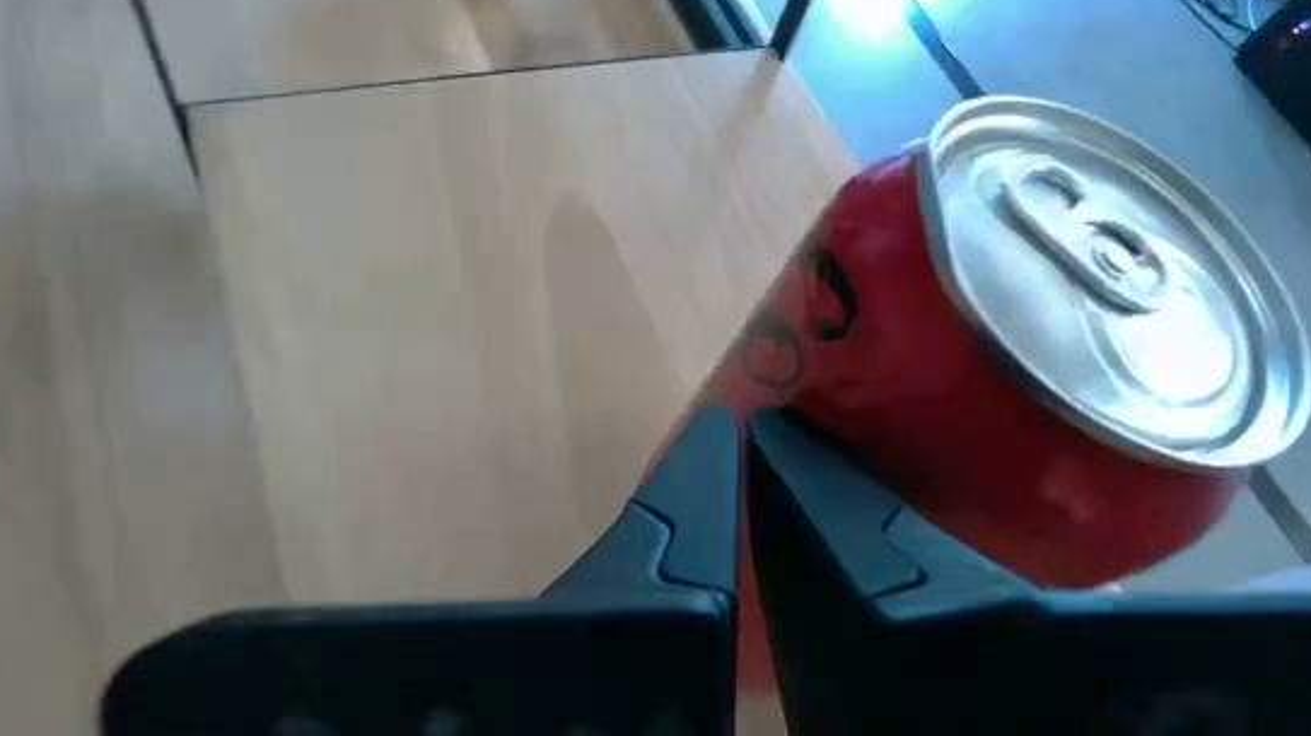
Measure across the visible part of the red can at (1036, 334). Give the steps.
Real span ≈ 5.5 cm
Edge pixels: (822, 215), (1263, 460)
Apparent span = √((1263 - 822)² + (460 - 215)²) = 504 px
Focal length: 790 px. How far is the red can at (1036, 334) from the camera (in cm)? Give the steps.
Distance from the camera = focal length × real span / apparent span = 790 × 5.5 / 504 = 8.6 cm
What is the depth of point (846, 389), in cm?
9.4
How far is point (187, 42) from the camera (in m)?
0.283
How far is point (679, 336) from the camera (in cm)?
22.1
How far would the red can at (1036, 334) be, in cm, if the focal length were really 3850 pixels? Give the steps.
Distance from the camera = focal length × real span / apparent span = 3850 × 5.5 / 504 = 42.0 cm
